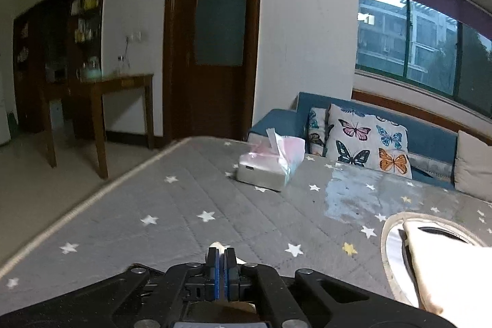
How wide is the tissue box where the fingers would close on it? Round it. 0.09 meters.
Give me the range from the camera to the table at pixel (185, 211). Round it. 0.35 meters.
